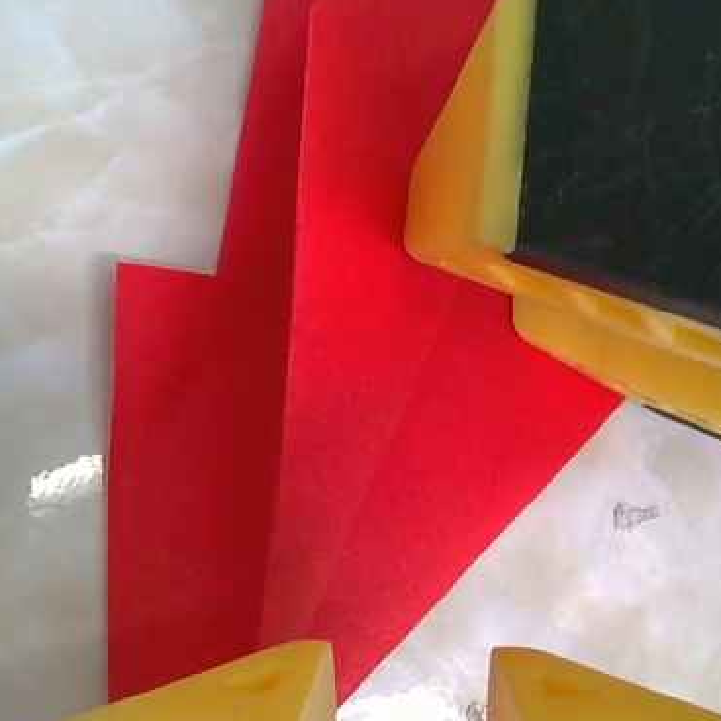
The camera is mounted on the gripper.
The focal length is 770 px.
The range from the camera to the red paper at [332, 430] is 0.124 m.
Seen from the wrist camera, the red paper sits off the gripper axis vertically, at 0.013 m up.
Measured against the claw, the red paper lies left.
